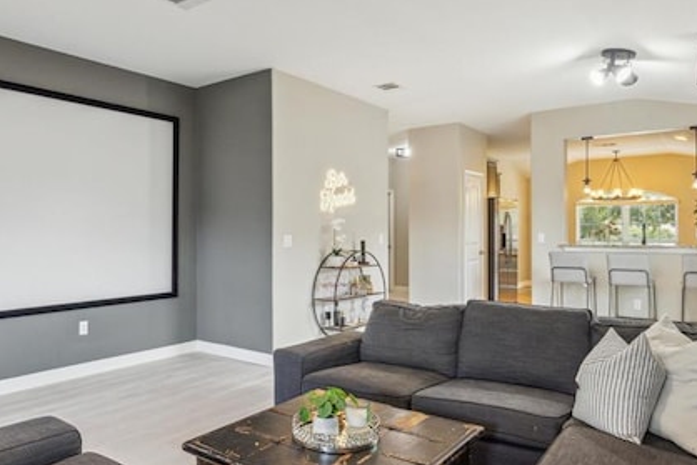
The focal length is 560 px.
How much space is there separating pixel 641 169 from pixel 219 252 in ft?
29.5

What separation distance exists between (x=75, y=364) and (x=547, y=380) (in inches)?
149

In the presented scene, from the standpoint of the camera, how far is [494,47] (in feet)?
15.4

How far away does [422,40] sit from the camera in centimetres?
453

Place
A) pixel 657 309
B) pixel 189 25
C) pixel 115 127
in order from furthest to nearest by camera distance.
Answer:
pixel 657 309
pixel 115 127
pixel 189 25

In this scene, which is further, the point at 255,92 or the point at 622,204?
the point at 622,204

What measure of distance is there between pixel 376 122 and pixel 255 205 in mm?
2222

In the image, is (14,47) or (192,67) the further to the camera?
(192,67)

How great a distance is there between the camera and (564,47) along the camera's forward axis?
470cm

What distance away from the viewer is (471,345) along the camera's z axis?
10.6 ft

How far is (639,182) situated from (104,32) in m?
10.2

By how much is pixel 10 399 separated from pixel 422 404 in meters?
3.16

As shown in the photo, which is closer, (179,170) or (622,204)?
(179,170)

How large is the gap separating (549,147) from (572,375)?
489cm

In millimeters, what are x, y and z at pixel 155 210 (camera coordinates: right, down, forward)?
(-1894, -213, 5349)

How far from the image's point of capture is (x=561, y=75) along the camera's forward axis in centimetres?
557

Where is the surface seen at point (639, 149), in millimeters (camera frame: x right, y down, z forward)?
(4979, -1434, 10073)

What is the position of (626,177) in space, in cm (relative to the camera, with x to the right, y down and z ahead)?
(540, -107, 1142)

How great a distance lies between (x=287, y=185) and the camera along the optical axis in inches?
213

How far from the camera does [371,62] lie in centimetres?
508

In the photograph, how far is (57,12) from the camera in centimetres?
377

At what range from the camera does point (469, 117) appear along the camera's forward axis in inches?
299

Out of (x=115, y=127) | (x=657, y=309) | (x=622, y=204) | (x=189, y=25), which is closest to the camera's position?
(x=189, y=25)
